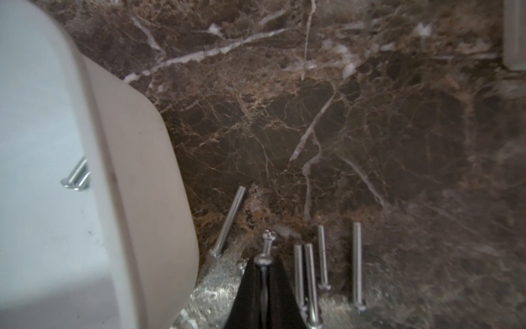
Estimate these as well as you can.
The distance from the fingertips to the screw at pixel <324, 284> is 3.9 cm.
